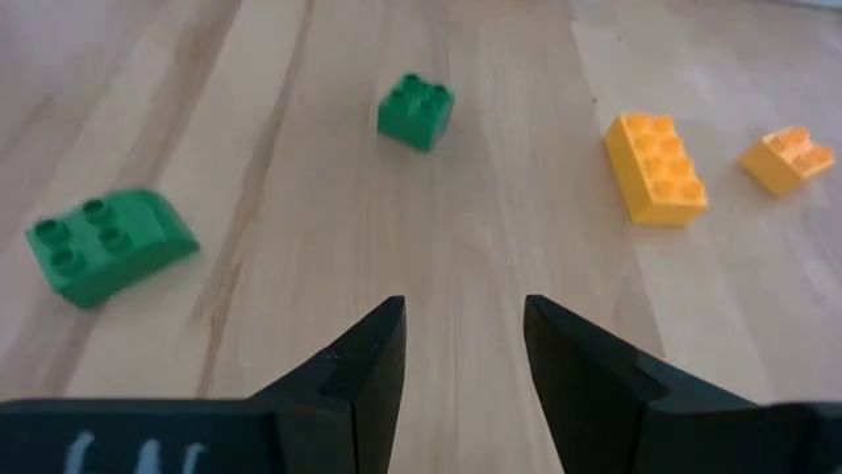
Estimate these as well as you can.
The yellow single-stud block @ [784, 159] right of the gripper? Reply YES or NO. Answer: YES
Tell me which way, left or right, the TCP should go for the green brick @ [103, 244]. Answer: left
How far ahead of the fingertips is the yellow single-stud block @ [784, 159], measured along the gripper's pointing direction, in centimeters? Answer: 13.0
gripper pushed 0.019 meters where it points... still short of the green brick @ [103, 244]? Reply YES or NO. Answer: YES
